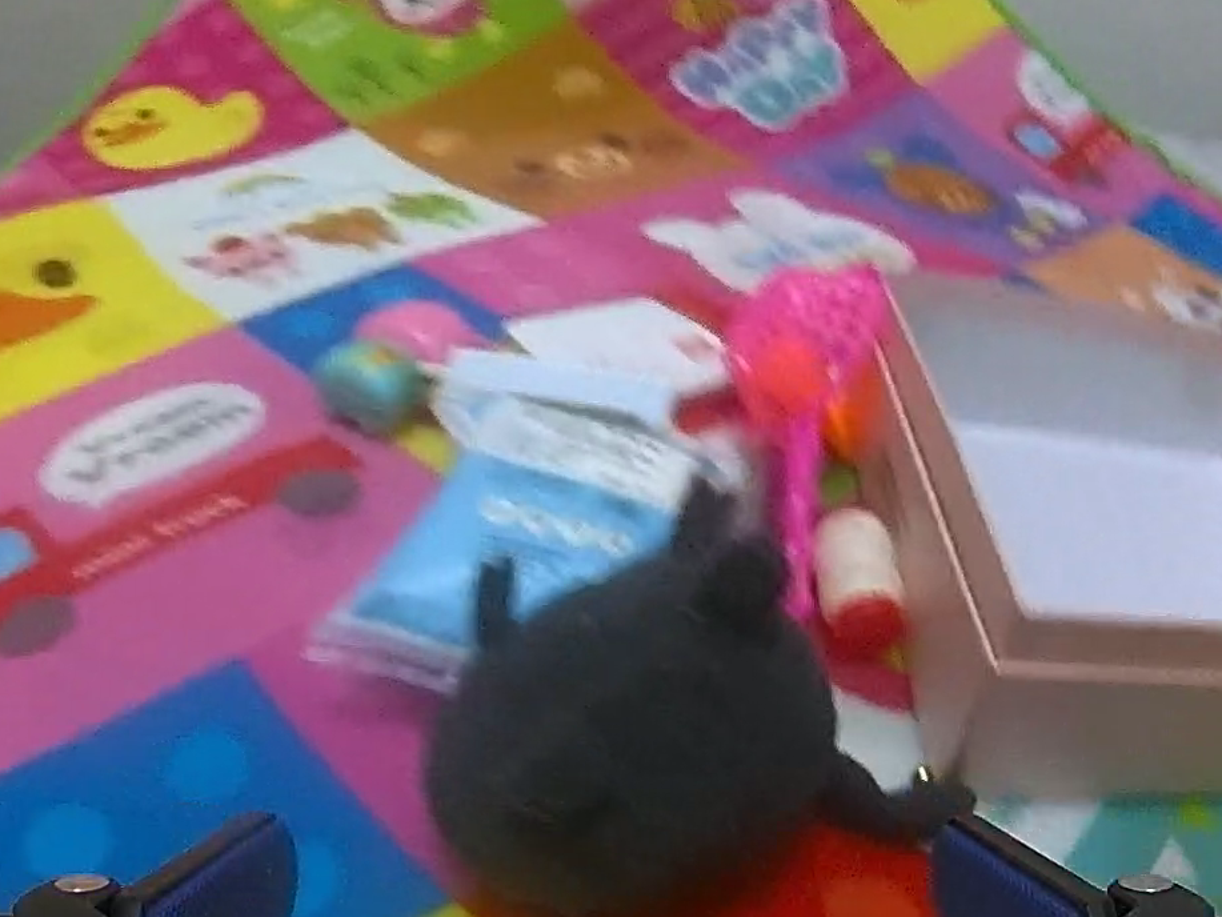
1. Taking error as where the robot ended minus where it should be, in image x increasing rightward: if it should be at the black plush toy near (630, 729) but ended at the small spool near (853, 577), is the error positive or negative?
Positive
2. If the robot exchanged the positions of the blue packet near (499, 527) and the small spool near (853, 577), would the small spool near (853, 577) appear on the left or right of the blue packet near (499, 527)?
Left
